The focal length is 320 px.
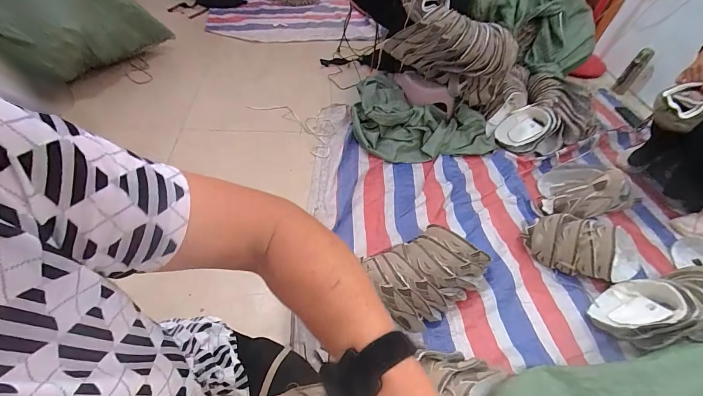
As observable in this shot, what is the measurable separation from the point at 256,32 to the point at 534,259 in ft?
5.736

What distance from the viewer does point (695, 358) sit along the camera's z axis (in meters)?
0.665

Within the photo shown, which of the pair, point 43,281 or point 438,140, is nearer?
point 43,281

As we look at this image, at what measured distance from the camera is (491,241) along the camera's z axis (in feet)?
3.471

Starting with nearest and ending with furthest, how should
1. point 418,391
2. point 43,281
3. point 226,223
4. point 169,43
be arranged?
point 43,281 → point 418,391 → point 226,223 → point 169,43

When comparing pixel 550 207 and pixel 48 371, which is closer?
pixel 48 371

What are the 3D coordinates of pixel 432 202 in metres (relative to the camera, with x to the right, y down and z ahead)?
(0.283, 0.014, 1.118)

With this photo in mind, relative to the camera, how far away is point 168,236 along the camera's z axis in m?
0.214

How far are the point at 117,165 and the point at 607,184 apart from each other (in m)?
1.257

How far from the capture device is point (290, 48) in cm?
177.1

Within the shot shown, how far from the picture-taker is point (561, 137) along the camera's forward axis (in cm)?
134.1

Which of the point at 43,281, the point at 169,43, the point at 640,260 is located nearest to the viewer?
the point at 43,281

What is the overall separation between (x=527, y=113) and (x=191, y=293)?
1.444 metres

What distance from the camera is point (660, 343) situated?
2.706 ft

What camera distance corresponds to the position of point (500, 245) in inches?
40.93

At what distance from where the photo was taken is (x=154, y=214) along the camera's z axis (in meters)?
0.207

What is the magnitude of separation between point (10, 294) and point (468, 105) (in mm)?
1493

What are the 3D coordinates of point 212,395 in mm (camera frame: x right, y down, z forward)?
(-145, 206, 336)

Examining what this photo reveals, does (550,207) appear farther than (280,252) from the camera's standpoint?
Yes

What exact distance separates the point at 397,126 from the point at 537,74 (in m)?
0.767

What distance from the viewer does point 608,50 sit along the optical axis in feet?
6.592

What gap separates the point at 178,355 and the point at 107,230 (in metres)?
0.123

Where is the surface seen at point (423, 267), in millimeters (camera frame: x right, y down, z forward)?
(183, 177, 818)
